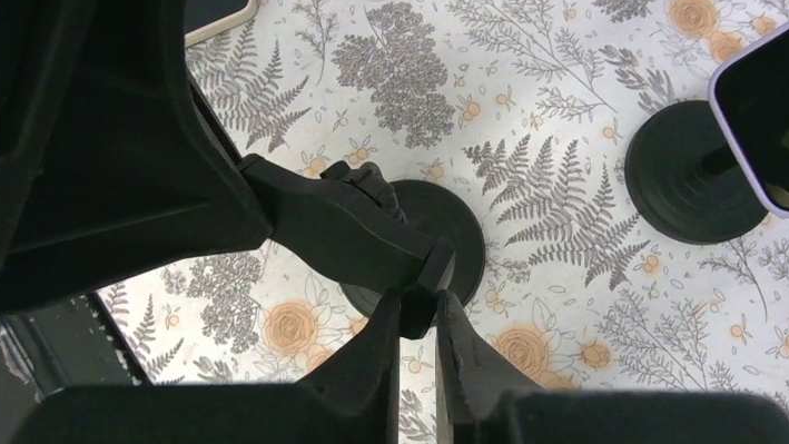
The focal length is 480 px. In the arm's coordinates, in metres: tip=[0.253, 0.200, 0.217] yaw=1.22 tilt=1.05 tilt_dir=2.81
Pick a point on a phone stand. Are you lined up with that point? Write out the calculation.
Phone stand: at (692, 197)
Spot straight below the gripper: (421, 303)
Offset right in the image ≈ 0.193 m
Offset up in the image ≈ 0.087 m
Image right, in the arm's axes = (cos(yaw), sin(yaw)) = (cos(1.22), sin(1.22)) = (0.344, 0.939)
Image up, in the arm's axes = (-sin(yaw), cos(yaw)) = (-0.939, 0.344)
Move = offset right × image right + offset up × image up = 0.193 × (0.344, 0.939) + 0.087 × (-0.939, 0.344) = (-0.015, 0.211) m
Target = tip + move = (0.253, 0.200) + (-0.015, 0.211) = (0.238, 0.411) m
Distance to move = √((-0.015)² + 0.211²) = 0.212 m
Lined up (within 0.02 m)? 0.212 ≥ 0.02, so no
